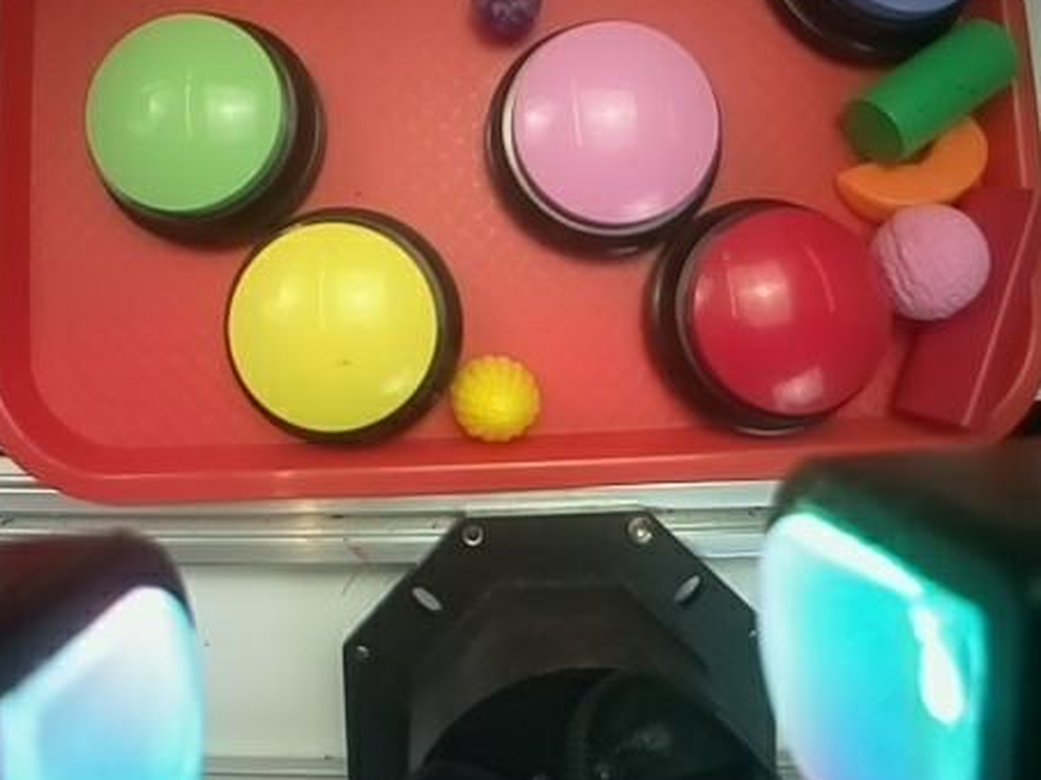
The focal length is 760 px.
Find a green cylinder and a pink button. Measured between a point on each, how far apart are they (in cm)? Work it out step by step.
Green cylinder: at (931, 90), depth ≈ 26.2 cm
Pink button: at (609, 130), depth ≈ 25.5 cm
Gap across the image ≈ 11.8 cm
Depth gap = 26.2 - 25.5 = 0.7 cm
Total distance = √(gap across the image² + depth gap²) = √(11.8² + 0.7²) = 11.8 cm
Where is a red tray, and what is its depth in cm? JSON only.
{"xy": [42, 415], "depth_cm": 27.6}
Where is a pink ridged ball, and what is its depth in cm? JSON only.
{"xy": [931, 263], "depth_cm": 25.8}
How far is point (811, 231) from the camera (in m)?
0.255
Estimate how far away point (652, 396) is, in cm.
28.0
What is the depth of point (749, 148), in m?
0.286
